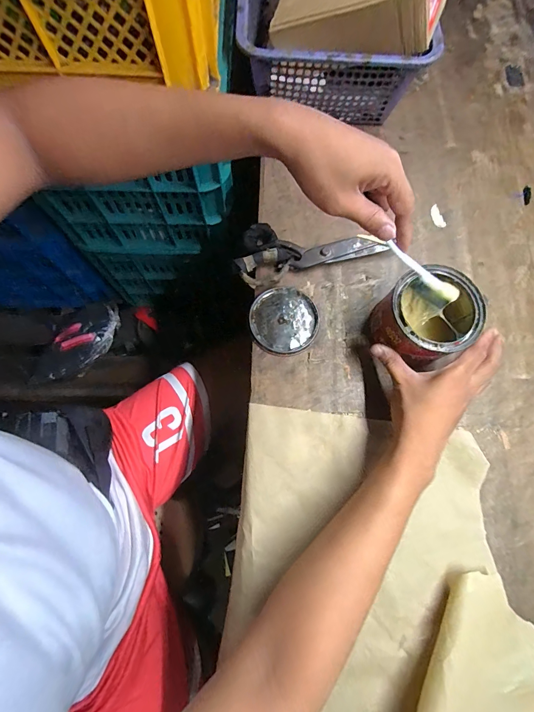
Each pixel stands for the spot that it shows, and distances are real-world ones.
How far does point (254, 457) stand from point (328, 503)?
0.10 metres

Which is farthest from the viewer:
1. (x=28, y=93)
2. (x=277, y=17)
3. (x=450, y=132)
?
(x=450, y=132)

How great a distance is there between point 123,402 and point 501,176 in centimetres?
71.3

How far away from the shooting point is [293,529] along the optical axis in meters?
0.37

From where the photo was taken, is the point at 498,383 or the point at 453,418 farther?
the point at 498,383

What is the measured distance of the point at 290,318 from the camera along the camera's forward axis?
0.45m

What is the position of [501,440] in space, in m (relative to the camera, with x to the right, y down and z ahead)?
(0.295, 0.106, 0.416)

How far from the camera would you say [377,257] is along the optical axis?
47.6 cm

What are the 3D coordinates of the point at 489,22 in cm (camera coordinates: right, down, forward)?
(38.9, -58.4, 58.0)

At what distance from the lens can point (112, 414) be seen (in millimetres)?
561

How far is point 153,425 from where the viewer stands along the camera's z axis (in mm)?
553

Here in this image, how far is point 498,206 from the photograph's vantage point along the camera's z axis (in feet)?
1.65

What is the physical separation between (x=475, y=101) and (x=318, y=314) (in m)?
0.47

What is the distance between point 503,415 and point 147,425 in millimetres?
520

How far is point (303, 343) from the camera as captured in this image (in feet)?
1.45

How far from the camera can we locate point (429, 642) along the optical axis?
353 millimetres

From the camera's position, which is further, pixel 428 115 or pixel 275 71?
pixel 428 115

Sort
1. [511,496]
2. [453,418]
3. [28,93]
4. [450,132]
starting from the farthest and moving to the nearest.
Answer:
[450,132]
[511,496]
[453,418]
[28,93]

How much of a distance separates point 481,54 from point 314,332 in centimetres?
58.3

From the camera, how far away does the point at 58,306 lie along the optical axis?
92.7 centimetres

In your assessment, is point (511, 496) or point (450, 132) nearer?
point (511, 496)

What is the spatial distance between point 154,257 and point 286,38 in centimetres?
44.5

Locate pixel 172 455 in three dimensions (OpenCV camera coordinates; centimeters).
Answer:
(-16.0, 16.8, 55.8)
